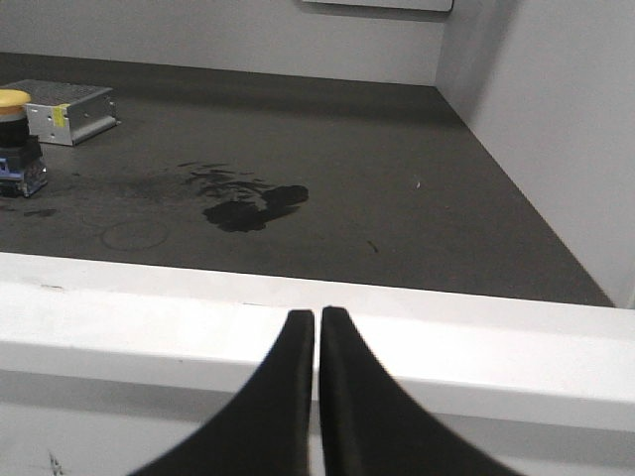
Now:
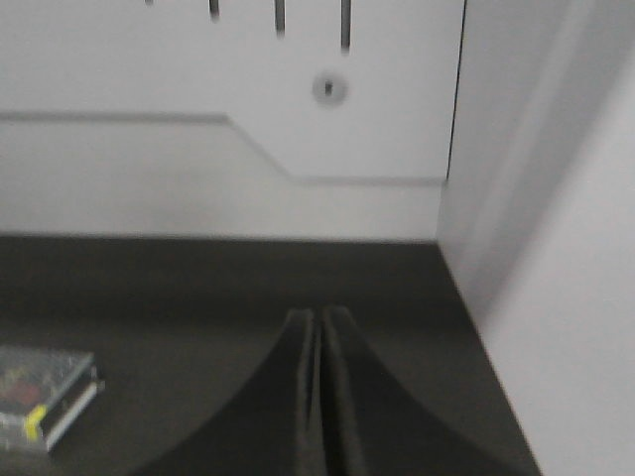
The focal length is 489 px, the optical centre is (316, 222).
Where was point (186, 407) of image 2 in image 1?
[197, 137]
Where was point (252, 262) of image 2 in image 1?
[257, 82]
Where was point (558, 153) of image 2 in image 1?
out of view
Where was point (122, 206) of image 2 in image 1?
[131, 29]
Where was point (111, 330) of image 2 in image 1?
[124, 101]
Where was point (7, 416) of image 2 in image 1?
[34, 104]
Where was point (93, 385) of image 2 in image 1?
[111, 117]
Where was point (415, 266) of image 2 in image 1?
[414, 94]
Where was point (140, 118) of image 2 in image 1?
out of view
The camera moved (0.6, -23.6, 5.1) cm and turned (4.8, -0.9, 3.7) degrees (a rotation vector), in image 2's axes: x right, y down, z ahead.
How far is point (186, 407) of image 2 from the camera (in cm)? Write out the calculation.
In image 1: (197, 137)
Lens distortion: small
Corrected for the turn = (197, 137) rotated by (-4.8, 0.9, -3.7) degrees = (202, 186)
Disparity in y = 186 - 407 = -221 px
Pixels from centre = 186 - 222 = -36 px
Depth = (focal length × move down - pixels from centre × move ahead) / disparity = (489 × (-23.6) - (-36) × 5.1) / (-221) = (-11540.4 - (-183.6)) / (-221) = -11356.8 / (-221) = 51.4 cm
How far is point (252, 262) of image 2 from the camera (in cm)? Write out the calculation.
In image 1: (257, 82)
Lens distortion: small
Corrected for the turn = (257, 82) rotated by (-4.8, 0.9, -3.7) degrees = (258, 129)
Disparity in y = 129 - 262 = -133 px
Pixels from centre = 129 - 222 = -93 px
Depth = (focal length × move down - pixels from centre × move ahead) / disparity = (489 × (-23.6) - (-93) × 5.1) / (-133) = (-11540.4 - (-474.3)) / (-133) = -11066.1 / (-133) = 83.2 cm
